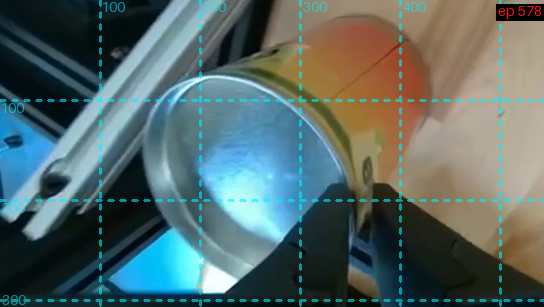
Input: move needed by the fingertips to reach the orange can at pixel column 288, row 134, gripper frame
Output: 2.0 cm left, 1.7 cm up, 0.5 cm forward
